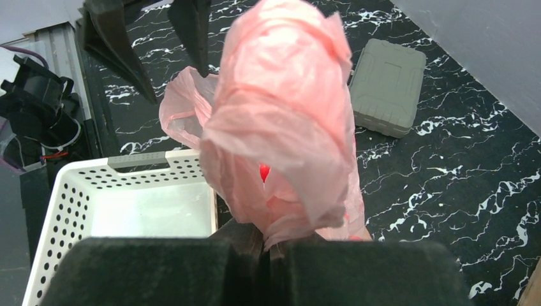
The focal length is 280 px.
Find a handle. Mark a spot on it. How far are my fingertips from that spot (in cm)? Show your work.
Where the fingertips would meet: at (256, 188), depth ≈ 14.9 cm
Handle: at (145, 159), depth ≈ 38.2 cm
Forward = object depth - fingertip depth = 38.2 - 14.9 = 23.3 cm
Right of the fingertips ≈ -16.6 cm
Down from the fingertips ≈ -1.3 cm
Distance = √(forward² + right² + down²) = √(23.3² + (-16.6)² + (-1.3)²) = 28.6 cm
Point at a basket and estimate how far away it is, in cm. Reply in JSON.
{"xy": [149, 203], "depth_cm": 43.1}
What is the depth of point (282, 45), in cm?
9.0
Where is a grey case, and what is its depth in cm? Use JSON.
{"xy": [386, 83], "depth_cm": 49.9}
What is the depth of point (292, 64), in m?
0.088
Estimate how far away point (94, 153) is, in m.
0.478
